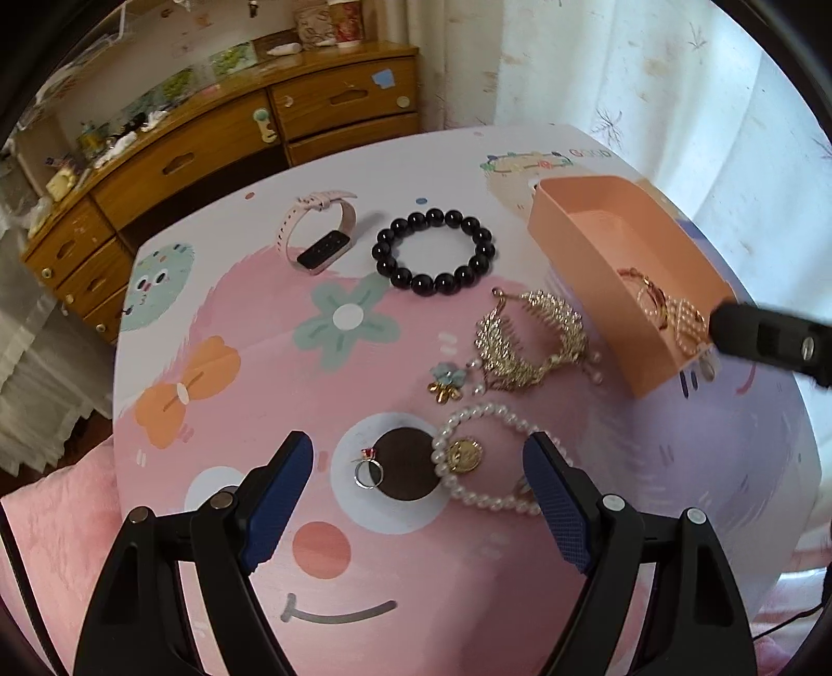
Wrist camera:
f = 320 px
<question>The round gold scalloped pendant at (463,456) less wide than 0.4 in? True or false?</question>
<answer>false</answer>
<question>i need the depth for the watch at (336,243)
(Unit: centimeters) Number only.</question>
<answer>23.8</answer>
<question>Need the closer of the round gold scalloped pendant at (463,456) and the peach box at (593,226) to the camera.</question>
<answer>round gold scalloped pendant</answer>
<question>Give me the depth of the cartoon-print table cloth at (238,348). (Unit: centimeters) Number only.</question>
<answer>20.7</answer>
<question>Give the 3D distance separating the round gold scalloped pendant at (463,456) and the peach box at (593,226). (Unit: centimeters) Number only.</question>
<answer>24.1</answer>
